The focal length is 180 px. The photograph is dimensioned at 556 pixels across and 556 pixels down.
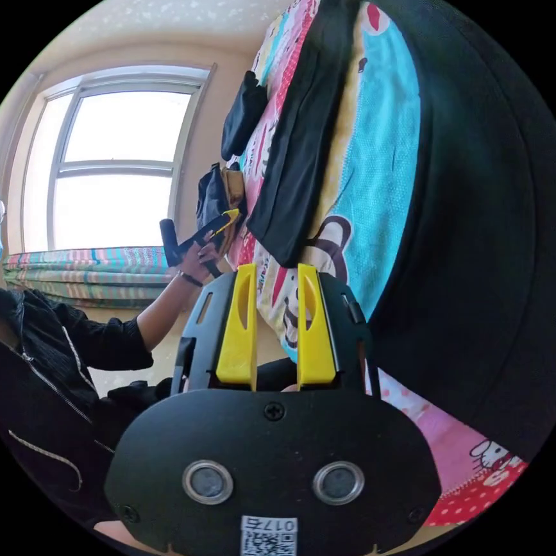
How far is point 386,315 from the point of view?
0.156 metres

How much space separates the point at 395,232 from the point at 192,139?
5.427ft

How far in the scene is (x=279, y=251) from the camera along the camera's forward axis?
0.329m

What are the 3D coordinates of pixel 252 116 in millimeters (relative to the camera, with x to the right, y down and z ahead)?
(-84, -557, 465)

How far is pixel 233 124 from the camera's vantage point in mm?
555

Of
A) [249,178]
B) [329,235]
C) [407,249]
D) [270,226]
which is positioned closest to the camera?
[407,249]

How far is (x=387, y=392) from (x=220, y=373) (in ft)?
0.556

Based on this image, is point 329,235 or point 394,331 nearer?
point 394,331

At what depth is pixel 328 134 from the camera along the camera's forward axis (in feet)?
0.711

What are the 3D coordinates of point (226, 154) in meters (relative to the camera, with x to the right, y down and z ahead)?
(-0.218, -0.526, 0.638)

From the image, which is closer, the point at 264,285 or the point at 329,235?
the point at 329,235

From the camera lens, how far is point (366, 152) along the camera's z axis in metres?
0.171

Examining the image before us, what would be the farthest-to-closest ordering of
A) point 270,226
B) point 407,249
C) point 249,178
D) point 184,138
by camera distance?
point 184,138 > point 249,178 > point 270,226 > point 407,249

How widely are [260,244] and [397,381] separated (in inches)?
14.53

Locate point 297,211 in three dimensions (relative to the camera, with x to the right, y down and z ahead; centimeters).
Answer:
(3.4, -11.0, 28.7)

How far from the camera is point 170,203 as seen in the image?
1254 millimetres

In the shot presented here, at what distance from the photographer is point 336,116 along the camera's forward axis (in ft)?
0.662

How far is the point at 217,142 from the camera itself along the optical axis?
1.200 meters

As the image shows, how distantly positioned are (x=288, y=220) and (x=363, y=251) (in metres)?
0.161

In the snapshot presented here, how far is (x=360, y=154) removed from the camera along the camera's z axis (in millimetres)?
178

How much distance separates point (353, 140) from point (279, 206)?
190mm

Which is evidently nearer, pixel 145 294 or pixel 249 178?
pixel 249 178

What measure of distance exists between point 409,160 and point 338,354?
193mm
